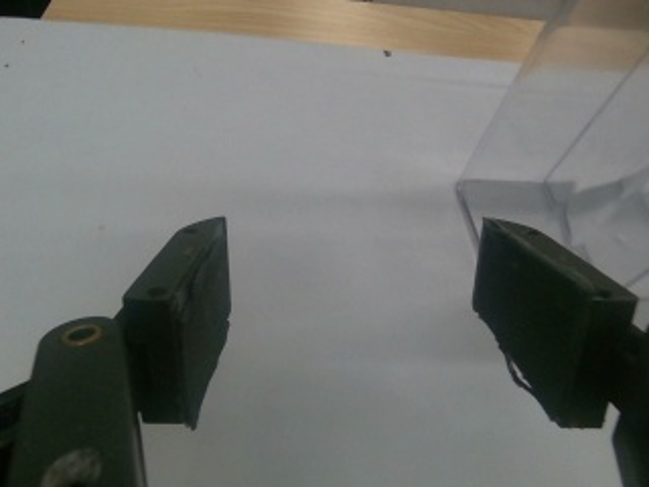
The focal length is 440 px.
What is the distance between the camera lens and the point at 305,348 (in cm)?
13.2

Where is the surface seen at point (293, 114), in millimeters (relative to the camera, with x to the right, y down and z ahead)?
(-14, -58, 198)

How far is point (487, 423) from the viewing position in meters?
0.129

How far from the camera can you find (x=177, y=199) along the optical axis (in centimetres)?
15.7

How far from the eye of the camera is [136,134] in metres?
0.173

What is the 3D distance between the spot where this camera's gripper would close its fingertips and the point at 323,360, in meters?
0.034

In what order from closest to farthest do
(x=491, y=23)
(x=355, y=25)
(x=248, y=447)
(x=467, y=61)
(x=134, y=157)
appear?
(x=248, y=447) → (x=134, y=157) → (x=467, y=61) → (x=355, y=25) → (x=491, y=23)

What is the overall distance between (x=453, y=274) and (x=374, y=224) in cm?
3.4

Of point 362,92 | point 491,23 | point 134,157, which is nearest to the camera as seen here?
point 134,157

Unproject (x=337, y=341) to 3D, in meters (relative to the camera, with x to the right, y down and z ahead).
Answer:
(0.004, 0.030, 0.136)

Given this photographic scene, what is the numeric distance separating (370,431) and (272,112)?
0.454ft

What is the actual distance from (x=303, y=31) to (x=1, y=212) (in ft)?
0.703

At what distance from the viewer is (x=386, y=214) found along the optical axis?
17.2 centimetres

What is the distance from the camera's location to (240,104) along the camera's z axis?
0.196 m

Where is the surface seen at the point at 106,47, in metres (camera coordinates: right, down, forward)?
(-0.104, -0.094, 0.204)

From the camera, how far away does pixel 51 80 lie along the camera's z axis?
184 millimetres

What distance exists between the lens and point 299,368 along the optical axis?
0.128 metres

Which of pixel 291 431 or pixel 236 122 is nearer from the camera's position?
pixel 291 431

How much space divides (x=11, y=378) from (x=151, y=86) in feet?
0.439

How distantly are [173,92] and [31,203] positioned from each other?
7.9 centimetres

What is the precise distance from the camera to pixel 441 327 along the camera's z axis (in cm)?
14.5

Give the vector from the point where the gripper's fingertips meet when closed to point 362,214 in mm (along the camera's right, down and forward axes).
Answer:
(8, -18, 57)

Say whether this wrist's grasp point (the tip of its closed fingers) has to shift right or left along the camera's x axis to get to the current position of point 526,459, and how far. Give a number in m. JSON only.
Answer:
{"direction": "right", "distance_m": 0.050}

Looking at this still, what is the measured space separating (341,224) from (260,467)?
8.7 centimetres

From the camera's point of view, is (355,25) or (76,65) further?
(355,25)

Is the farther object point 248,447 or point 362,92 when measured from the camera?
point 362,92

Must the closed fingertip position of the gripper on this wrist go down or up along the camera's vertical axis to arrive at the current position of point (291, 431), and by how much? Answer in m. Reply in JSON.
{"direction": "down", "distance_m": 0.044}
